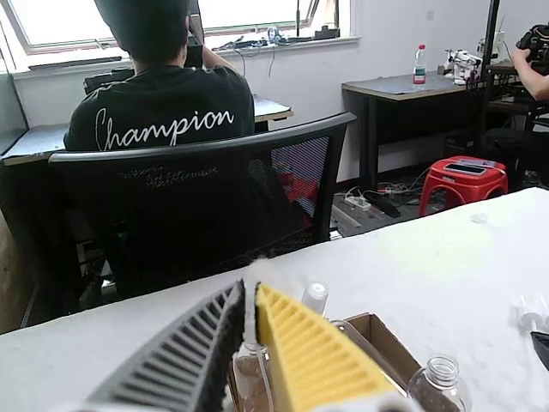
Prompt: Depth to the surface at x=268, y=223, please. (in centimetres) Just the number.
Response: 73.8

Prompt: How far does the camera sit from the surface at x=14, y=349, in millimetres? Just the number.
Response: 483

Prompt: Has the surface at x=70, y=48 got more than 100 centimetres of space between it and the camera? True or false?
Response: true

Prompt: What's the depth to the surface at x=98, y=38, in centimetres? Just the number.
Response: 202.0

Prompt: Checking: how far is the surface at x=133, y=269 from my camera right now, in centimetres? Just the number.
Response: 71.9

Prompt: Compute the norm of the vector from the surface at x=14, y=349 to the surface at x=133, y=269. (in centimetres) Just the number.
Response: 25.2

